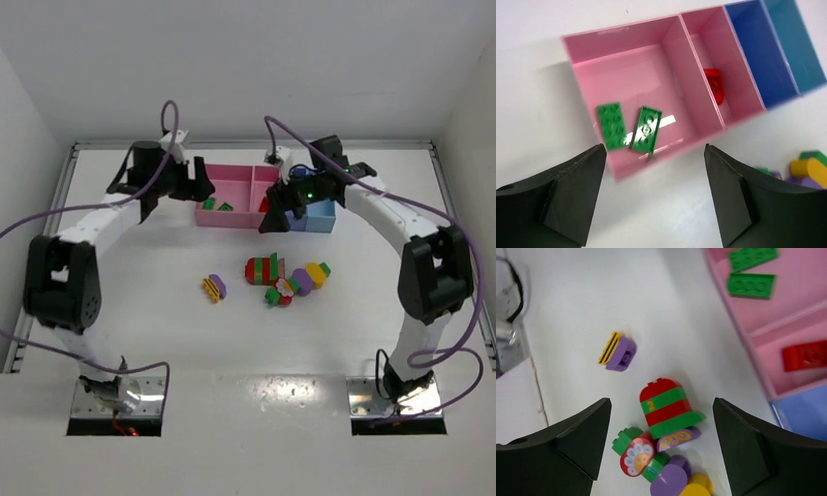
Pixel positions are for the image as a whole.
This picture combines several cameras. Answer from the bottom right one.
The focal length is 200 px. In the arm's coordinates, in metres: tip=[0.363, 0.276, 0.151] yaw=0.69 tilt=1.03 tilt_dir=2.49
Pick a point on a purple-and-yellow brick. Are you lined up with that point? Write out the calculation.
Purple-and-yellow brick: at (619, 353)
Spot straight below the gripper: (702, 402)
Error right in the image ≈ -0.129 m
Error up in the image ≈ 0.081 m
Image right, in the arm's axes = (cos(yaw), sin(yaw)) = (cos(0.69), sin(0.69)) = (0.771, 0.637)
Image up, in the arm's axes = (-sin(yaw), cos(yaw)) = (-0.637, 0.771)
Move = error right × image right + error up × image up = -0.129 × (0.771, 0.637) + 0.081 × (-0.637, 0.771) = (-0.151, -0.020) m
Target = tip + move = (0.363, 0.276) + (-0.151, -0.020) = (0.212, 0.256) m
Length of the move = √((-0.151)² + (-0.020)²) = 0.152 m
Lined up (within 0.02 m)? 0.152 ≥ 0.02, so no
